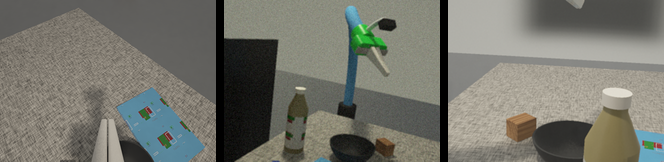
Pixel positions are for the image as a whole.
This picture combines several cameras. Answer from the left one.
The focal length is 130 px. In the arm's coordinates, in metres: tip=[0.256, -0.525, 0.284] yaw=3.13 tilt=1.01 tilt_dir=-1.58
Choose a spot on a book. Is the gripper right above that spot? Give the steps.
Book: at (159, 128)
Going straight down, the gripper lands at: (107, 150)
Gap right in the picture ≈ 0.145 m
Gap up in the picture ≈ 0.056 m
Picture right, in the arm's axes = (cos(yaw), sin(yaw)) = (cos(3.13), sin(3.13)) = (-1.000, 0.012)
Picture up, in the arm's axes = (-sin(yaw), cos(yaw)) = (-0.012, -1.000)
Move = gap right × picture right + gap up × picture up = 0.145 × (-1.000, 0.012) + 0.056 × (-0.012, -1.000) = (-0.146, -0.054) m
Target = tip + move = (0.256, -0.525) + (-0.146, -0.054) = (0.110, -0.579) m
Length of the move = √((-0.146)² + (-0.054)²) = 0.156 m
Lined up (within 0.02 m)? 0.156 ≥ 0.02, so no
